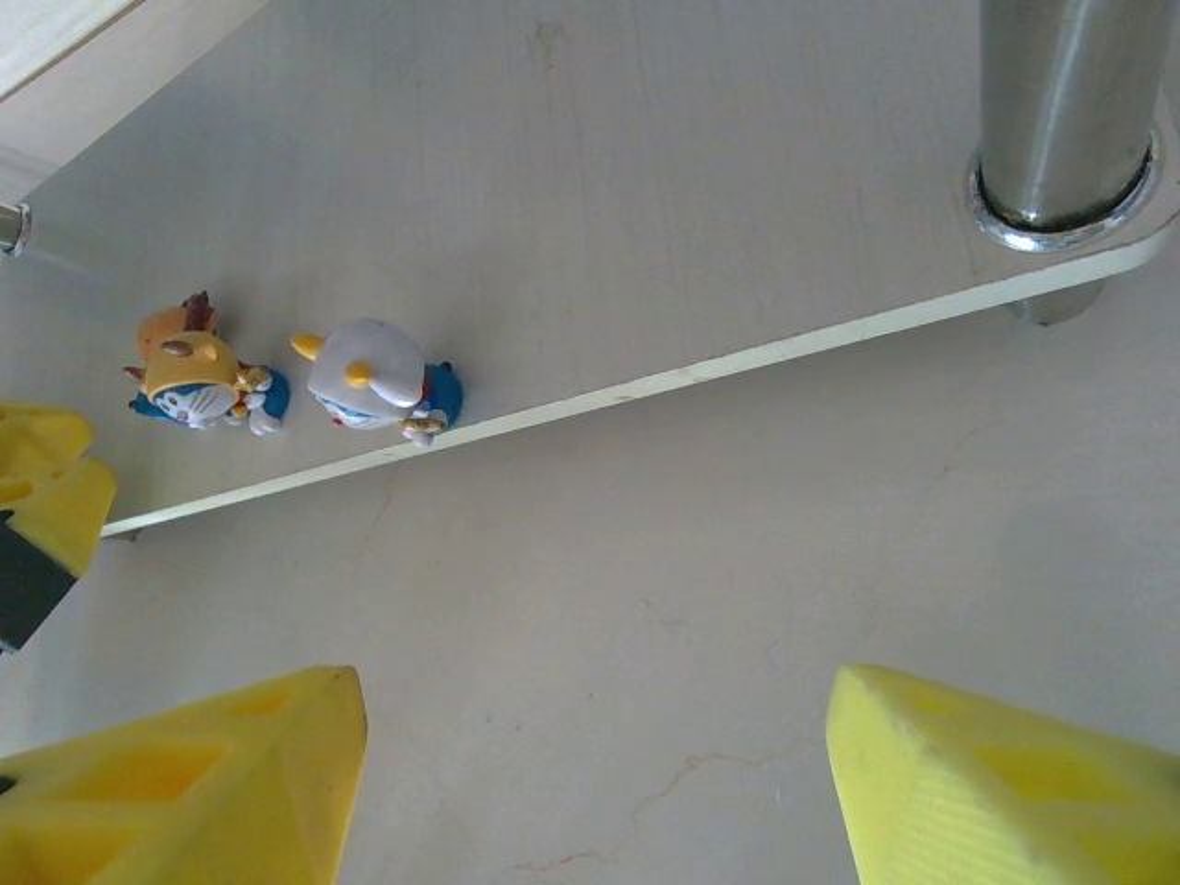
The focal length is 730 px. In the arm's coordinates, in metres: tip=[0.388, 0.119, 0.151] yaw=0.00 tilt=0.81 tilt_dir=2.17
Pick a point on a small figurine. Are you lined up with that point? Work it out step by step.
Small figurine: at (371, 378)
Spot straight below the gripper: (836, 631)
Gap right in the picture ≈ -0.081 m
Gap up in the picture ≈ 0.062 m
Picture right, in the arm's axes = (cos(yaw), sin(yaw)) = (cos(0.00), sin(0.00)) = (1.000, 0.000)
Picture up, in the arm's axes = (-sin(yaw), cos(yaw)) = (0.000, 1.000)
Move = gap right × picture right + gap up × picture up = -0.081 × (1.000, 0.000) + 0.062 × (0.000, 1.000) = (-0.081, 0.062) m
Target = tip + move = (0.388, 0.119) + (-0.081, 0.062) = (0.307, 0.181) m
Distance to move = √((-0.081)² + 0.062²) = 0.102 m
Lined up (within 0.02 m)? 0.102 ≥ 0.02, so no
